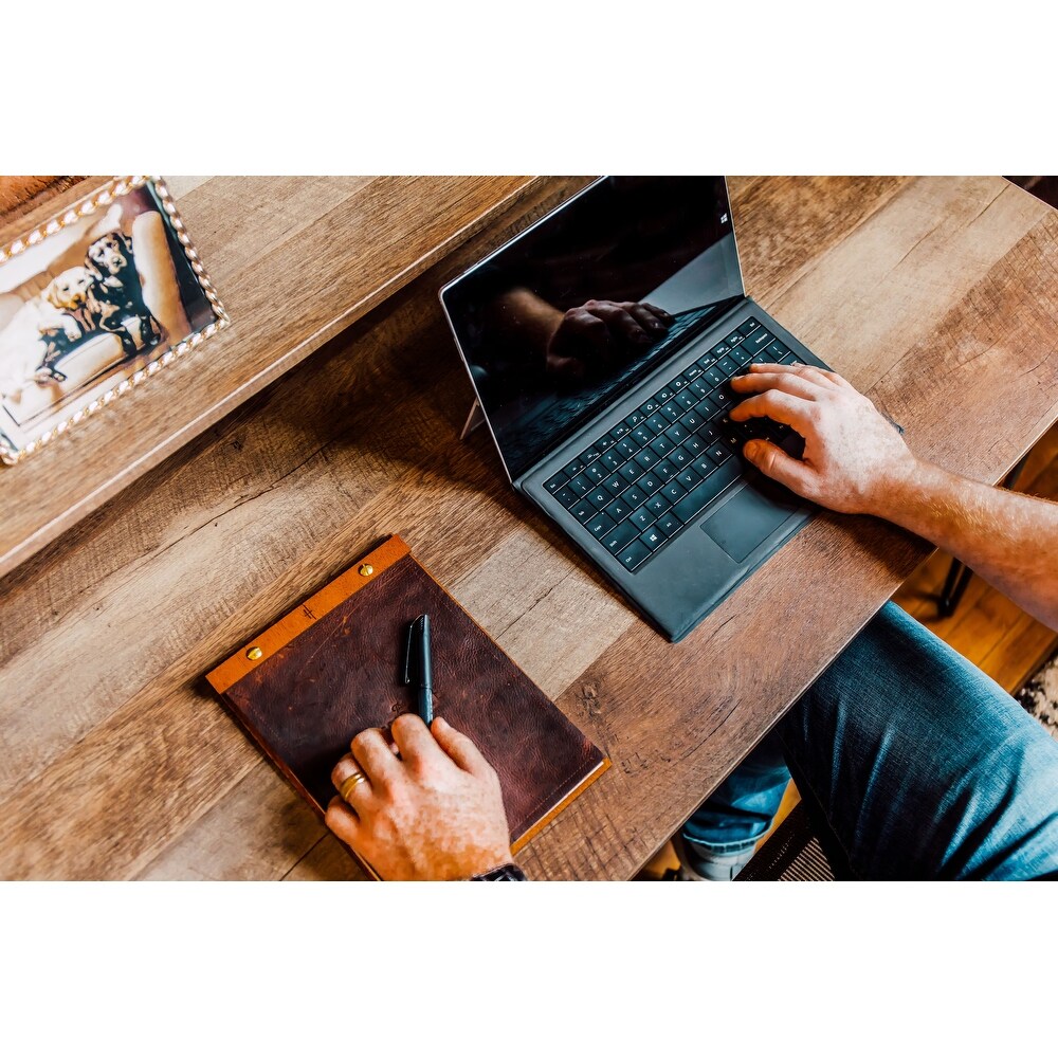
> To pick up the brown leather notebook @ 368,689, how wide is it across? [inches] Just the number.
8.5
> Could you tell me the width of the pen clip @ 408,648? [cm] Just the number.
0.5
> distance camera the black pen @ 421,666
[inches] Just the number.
42.9
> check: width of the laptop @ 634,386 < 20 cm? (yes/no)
no
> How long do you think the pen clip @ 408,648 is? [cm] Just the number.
5.9
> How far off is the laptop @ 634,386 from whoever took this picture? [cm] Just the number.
121.5
